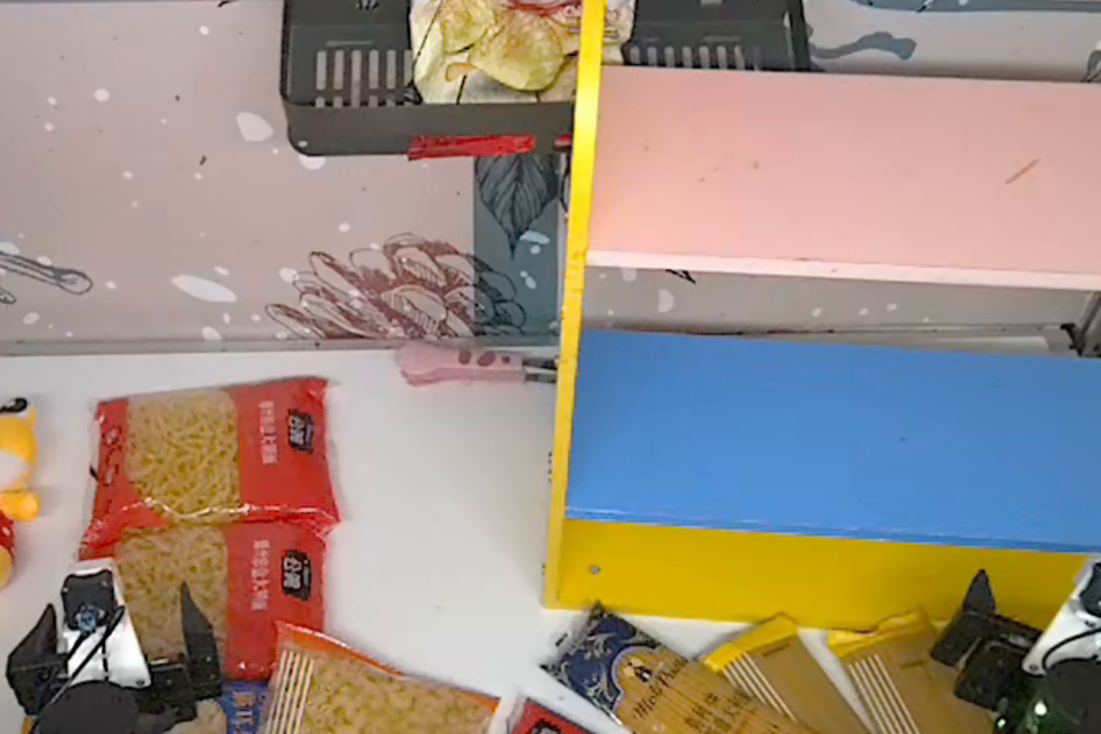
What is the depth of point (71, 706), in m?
0.72
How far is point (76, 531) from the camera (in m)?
1.07
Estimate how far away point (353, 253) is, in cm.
120.1
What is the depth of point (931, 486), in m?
0.93
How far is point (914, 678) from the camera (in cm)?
95.8
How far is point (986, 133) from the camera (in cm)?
79.5
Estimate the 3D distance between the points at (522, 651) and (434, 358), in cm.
33.5
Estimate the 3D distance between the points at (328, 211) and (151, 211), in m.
0.17
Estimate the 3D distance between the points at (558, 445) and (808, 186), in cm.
24.6
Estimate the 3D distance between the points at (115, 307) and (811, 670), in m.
0.77
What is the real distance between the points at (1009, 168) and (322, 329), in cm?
71.5
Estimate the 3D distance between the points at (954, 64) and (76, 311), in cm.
87.8
